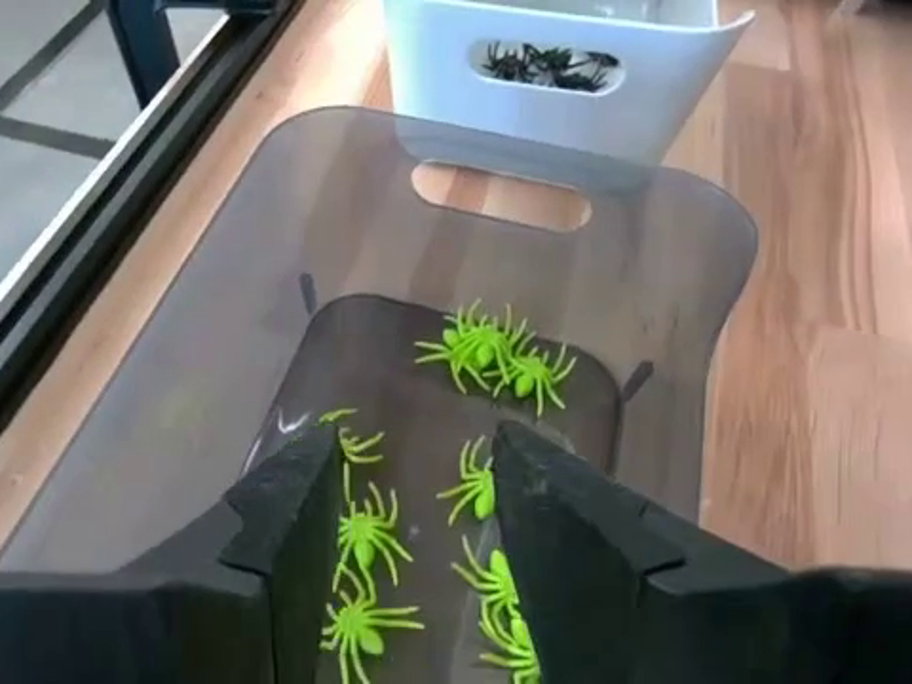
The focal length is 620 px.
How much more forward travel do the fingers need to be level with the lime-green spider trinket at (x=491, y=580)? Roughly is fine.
5cm
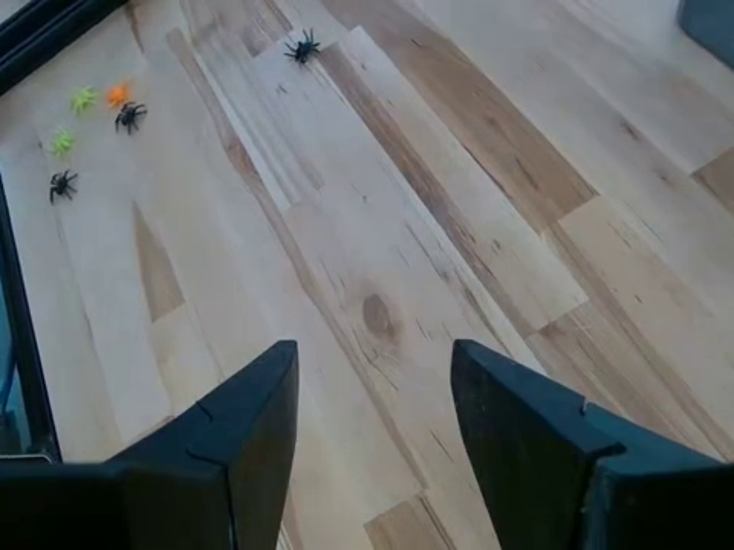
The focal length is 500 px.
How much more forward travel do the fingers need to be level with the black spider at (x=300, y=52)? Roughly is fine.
36cm
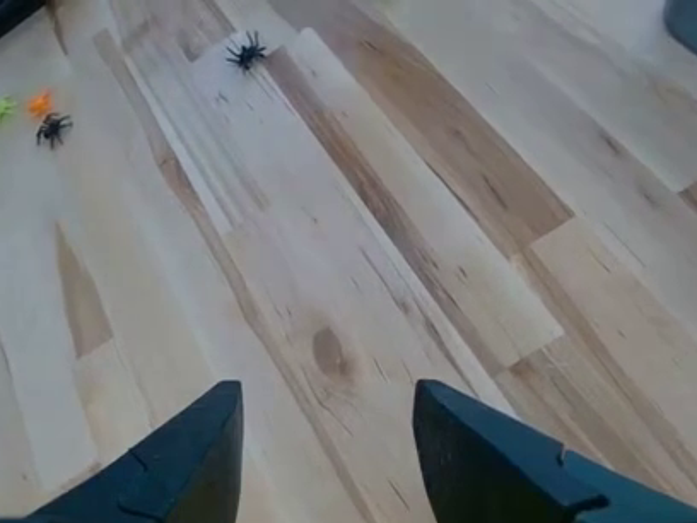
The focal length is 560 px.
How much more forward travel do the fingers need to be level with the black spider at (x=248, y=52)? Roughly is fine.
36cm
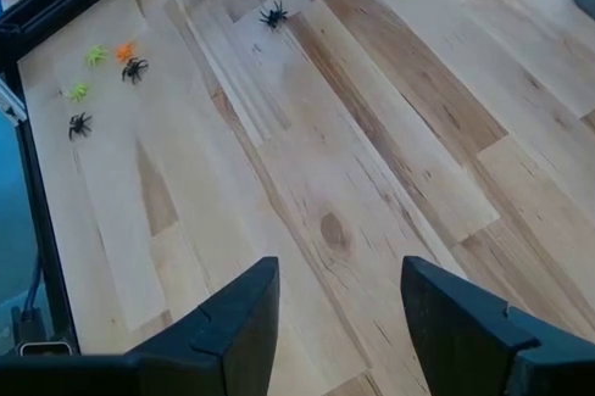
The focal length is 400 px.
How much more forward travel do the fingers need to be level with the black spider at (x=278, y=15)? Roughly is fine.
36cm
